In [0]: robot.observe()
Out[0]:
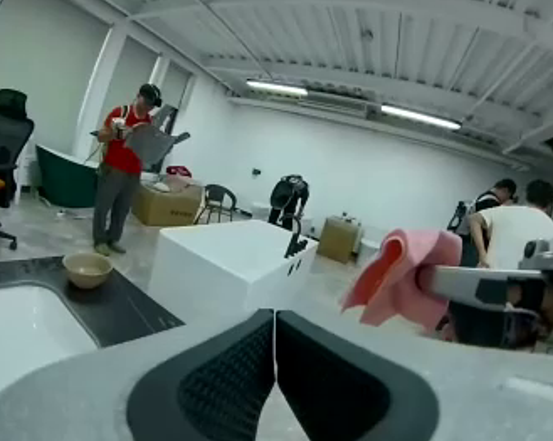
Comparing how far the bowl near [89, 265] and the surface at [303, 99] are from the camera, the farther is the surface at [303, 99].
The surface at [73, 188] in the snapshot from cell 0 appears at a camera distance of 8.2 feet.
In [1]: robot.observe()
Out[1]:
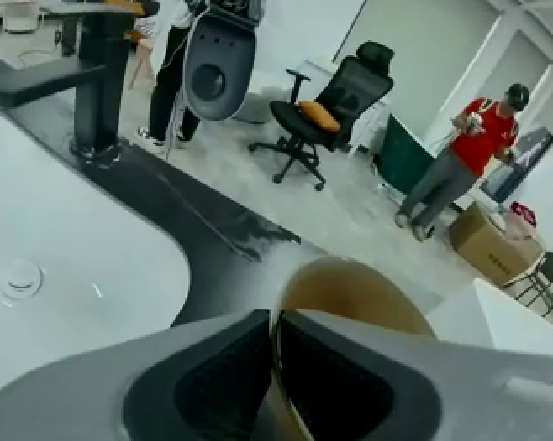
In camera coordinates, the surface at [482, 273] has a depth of 7.3 feet.
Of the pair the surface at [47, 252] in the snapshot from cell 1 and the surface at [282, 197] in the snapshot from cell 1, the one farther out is the surface at [282, 197] in the snapshot from cell 1.
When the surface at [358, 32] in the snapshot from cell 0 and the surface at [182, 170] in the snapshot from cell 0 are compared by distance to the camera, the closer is the surface at [358, 32] in the snapshot from cell 0.
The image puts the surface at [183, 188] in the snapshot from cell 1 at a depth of 1.0 feet.
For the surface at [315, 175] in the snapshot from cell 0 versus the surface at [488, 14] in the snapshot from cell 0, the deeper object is the surface at [315, 175] in the snapshot from cell 0.
